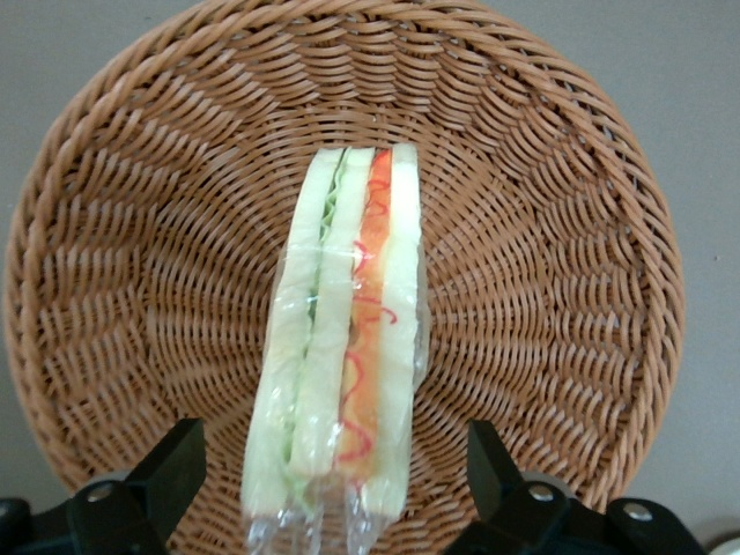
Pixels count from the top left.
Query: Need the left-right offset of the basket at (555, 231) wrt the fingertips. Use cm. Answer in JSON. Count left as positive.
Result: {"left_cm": -10}
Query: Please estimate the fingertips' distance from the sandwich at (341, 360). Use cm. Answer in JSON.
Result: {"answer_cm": 4}
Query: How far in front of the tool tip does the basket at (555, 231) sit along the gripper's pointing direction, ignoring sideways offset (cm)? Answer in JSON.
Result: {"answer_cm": 7}
